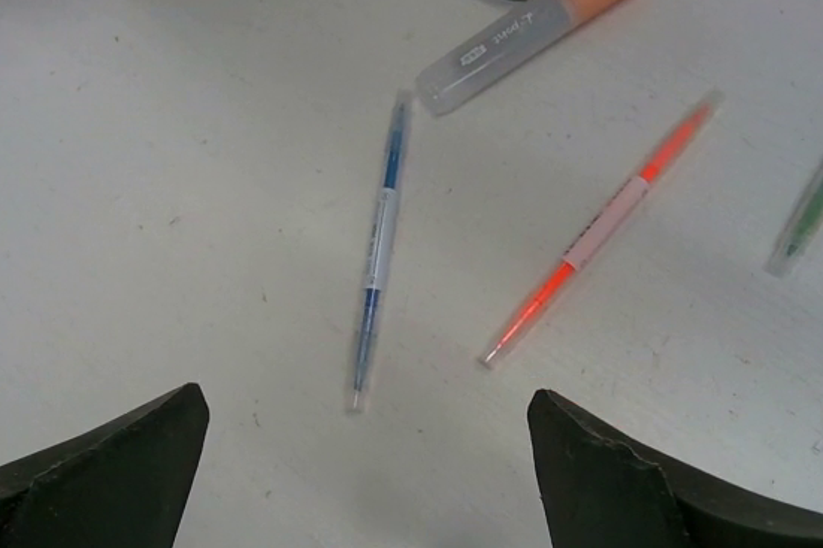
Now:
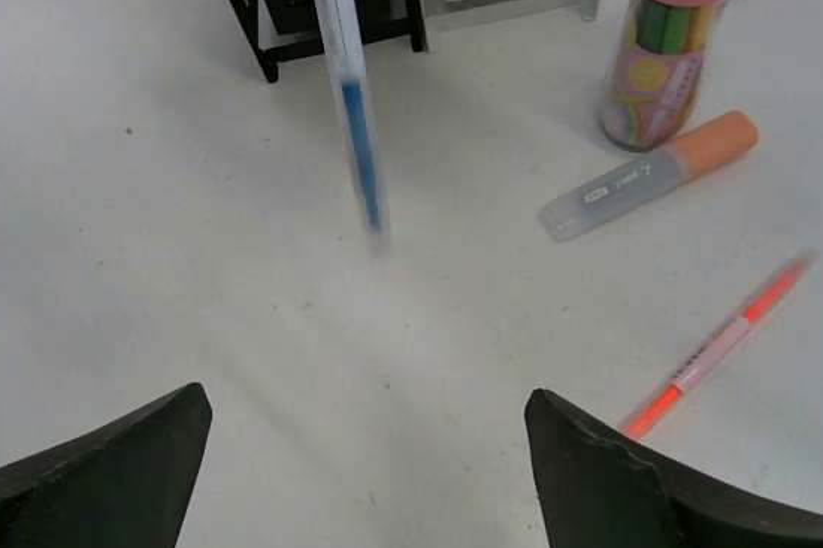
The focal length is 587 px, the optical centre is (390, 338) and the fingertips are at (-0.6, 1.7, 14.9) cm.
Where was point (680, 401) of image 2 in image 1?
[574, 278]
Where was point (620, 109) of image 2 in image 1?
out of view
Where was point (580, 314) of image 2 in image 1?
[465, 195]
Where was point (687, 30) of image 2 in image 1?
out of view
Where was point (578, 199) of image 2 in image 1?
[455, 62]
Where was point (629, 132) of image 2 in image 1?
out of view
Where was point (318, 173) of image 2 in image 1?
[174, 73]
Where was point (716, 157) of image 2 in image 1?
out of view
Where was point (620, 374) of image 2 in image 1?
[511, 256]
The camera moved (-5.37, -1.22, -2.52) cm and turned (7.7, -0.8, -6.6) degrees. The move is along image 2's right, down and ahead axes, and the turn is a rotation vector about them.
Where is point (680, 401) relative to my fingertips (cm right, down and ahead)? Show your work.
Same point in image 1: (574, 278)
Lens distortion: small
With the camera's turn undone = (574, 278) rotated by (-7.7, 0.8, 6.6) degrees = (584, 379)
Disparity in x = 584 - 680 = -96 px
Pixels from centre = 584 - 390 = 194 px
Depth = (focal length × move right - pixels from centre × move ahead) / disparity = (587 × (-5.37) - 194 × (-2.52)) / (-96) = (-3152.19 - (-488.88)) / (-96) = -2663.31 / (-96) = 27.7 cm
Right of the camera = (x - centre x) × depth / focal length = (680 - 390) × 27.7 / 587 = 13.7 cm
Down from the camera = (y - centre y) × depth / focal length = (401 - 338) × 27.7 / 587 = 3.0 cm
From the fingertips = (right, down, depth) - fingertips = (13.7, 3.0, 27.7) - (-0.6, 1.7, 14.9) = (14.3, 1.3, 12.8) cm
Would closing now pinch that exact spot? no
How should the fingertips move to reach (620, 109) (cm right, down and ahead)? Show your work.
Same point in image 1: out of view, so can't triangulate
Estimated depth ≈ 30.9 cm
Right of the camera ≈ 12.3 cm
Down from the camera ≈ -12.2 cm
From the fingertips = (right, down, depth) - fingertips = (12.3, -12.2, 30.9) - (-0.6, 1.7, 14.9) = (12.9, -13.9, 16.0) cm
Would closing now pinch that exact spot? no
